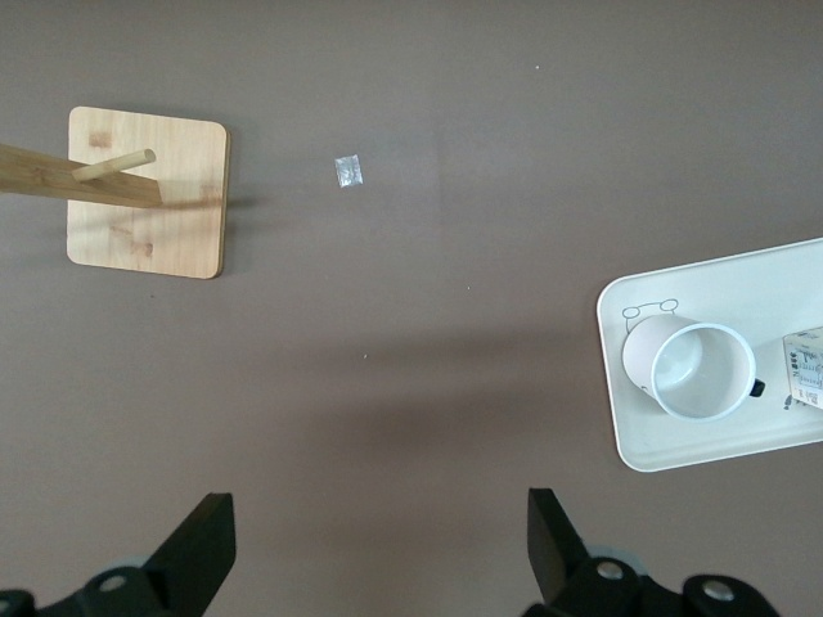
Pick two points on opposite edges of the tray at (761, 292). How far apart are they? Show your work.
Real size ≈ 22.1 cm
Opposite edges: (705, 261), (739, 455)
Apparent size = √((739 - 705)² + (455 - 261)²) = 197 px
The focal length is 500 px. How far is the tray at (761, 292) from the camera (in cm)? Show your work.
Depth = focal length × real size / apparent size = 500 × 22.1 / 197 = 56.1 cm
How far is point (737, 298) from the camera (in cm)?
52.6
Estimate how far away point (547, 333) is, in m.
0.536
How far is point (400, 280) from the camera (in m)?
0.531
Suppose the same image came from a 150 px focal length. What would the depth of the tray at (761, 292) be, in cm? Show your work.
Depth = focal length × real size / apparent size = 150 × 22.1 / 197 = 16.8 cm
